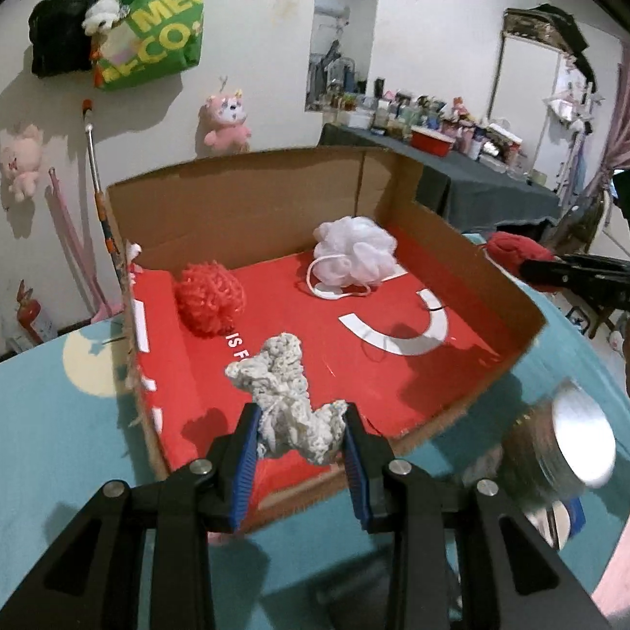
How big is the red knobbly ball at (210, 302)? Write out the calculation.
Physical size ≈ 6.8 cm
Endpoints: (205, 262), (216, 336)
Size in pixels = √((216 - 205)² + (336 - 262)²) = 75 px
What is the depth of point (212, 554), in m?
0.152
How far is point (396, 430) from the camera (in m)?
0.214
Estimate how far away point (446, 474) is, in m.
0.198
